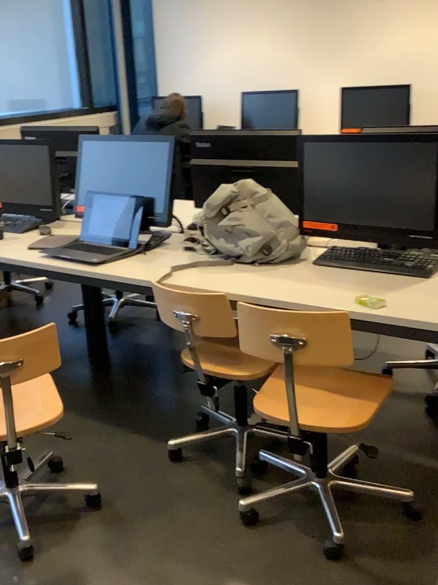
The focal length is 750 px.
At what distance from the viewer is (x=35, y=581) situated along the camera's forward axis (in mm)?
2276

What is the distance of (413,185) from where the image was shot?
105 inches

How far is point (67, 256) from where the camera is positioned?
3274 mm

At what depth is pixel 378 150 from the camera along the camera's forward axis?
2714 mm

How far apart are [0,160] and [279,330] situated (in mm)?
2279

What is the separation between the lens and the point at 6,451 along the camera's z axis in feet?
8.67

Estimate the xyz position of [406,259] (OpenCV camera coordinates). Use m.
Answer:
(0.68, -0.12, 2.79)

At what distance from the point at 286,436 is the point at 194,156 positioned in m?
1.42

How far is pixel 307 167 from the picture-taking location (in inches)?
116

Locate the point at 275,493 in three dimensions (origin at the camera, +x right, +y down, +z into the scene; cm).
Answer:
(20, 70, 262)

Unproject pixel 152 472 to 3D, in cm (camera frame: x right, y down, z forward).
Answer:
(-26, 69, 288)

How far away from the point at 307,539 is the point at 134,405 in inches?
48.8

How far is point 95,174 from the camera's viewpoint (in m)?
3.41

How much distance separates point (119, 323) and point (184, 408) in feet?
3.87

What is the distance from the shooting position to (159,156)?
3.28 metres

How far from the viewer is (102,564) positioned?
2357 mm

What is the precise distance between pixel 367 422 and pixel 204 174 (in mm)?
1362
